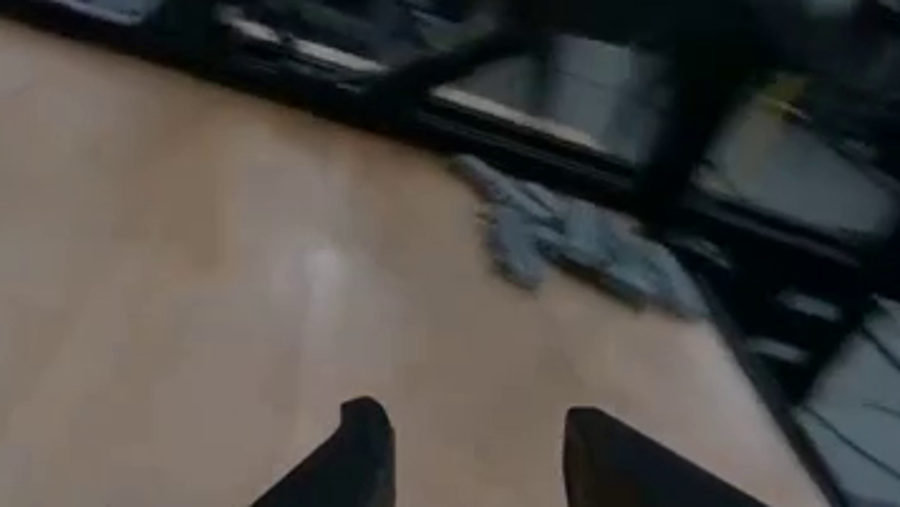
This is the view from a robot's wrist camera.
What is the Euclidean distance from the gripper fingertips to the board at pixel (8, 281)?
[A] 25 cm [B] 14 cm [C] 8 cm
A
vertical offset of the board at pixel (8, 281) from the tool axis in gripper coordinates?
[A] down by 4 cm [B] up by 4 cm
A
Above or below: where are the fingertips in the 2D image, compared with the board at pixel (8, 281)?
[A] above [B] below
B
